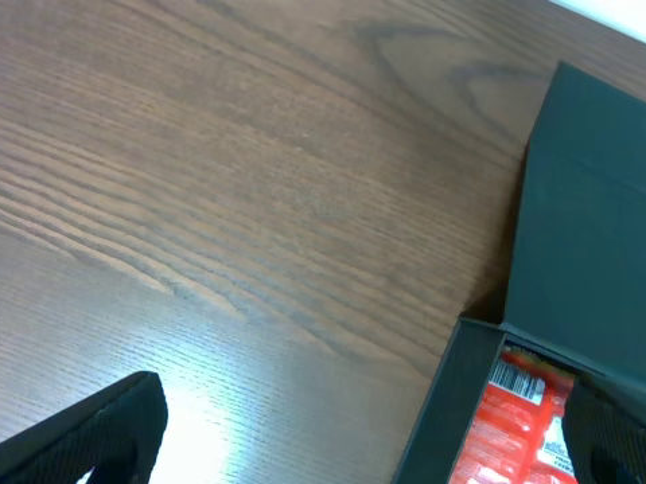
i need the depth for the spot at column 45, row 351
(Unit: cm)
Relative to the camera, the spot at column 45, row 351 sits at a depth of 34.3 cm.

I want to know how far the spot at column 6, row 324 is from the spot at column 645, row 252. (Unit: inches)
Measured in 3D, the distance from the spot at column 6, row 324 to the spot at column 645, row 252 is 19.6 in.

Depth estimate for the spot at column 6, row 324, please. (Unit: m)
From the viewpoint of this photo, the spot at column 6, row 324 is 0.344 m away.

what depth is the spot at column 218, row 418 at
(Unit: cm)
In this image, the depth of the spot at column 218, row 418 is roughly 34.1 cm.

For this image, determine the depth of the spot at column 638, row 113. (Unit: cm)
From the viewpoint of this photo, the spot at column 638, row 113 is 36.5 cm away.

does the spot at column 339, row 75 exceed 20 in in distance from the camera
No.

